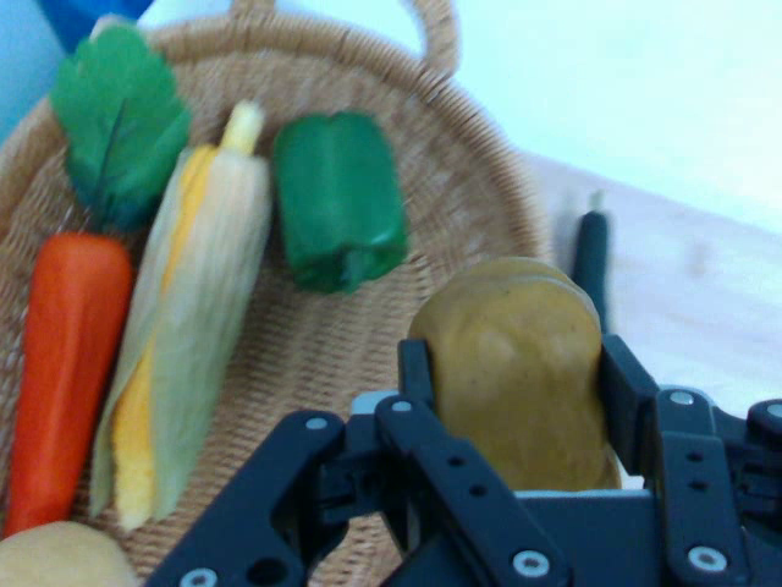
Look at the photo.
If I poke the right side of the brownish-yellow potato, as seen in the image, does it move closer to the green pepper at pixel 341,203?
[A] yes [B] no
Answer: A
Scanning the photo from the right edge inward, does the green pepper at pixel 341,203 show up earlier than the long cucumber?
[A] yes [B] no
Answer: B
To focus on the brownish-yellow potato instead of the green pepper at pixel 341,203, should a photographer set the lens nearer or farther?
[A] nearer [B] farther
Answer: A
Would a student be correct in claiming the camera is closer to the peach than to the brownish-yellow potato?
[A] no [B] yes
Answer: A
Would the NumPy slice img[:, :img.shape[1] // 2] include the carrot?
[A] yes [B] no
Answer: A
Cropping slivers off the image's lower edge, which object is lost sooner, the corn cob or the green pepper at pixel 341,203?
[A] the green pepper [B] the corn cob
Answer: B
